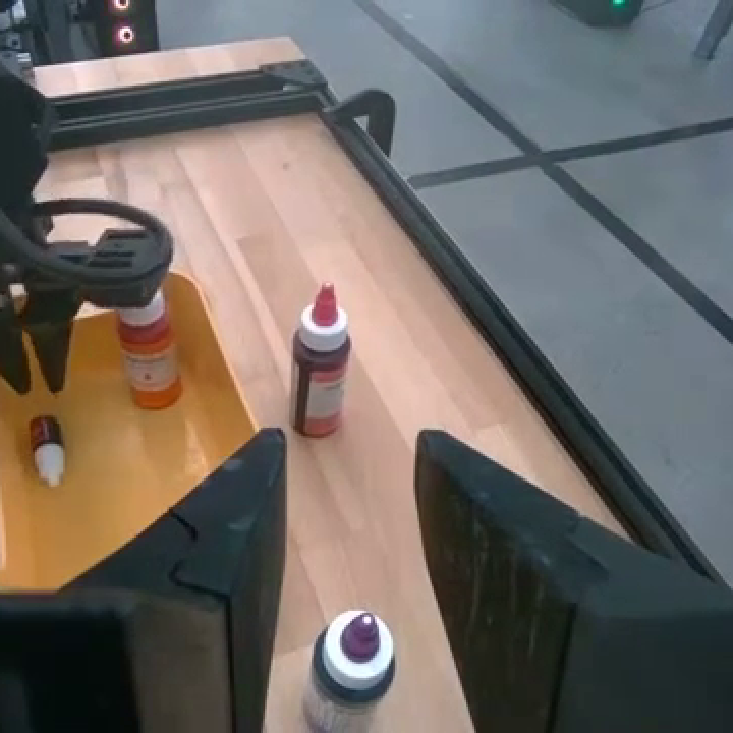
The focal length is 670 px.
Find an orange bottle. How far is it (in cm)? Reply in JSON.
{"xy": [157, 389], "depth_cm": 43.6}
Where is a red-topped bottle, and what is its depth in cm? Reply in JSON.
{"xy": [320, 343], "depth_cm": 38.1}
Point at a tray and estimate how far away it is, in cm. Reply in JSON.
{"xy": [145, 455], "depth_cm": 42.4}
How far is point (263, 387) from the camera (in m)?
0.471
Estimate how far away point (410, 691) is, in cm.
33.9
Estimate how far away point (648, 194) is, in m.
2.121
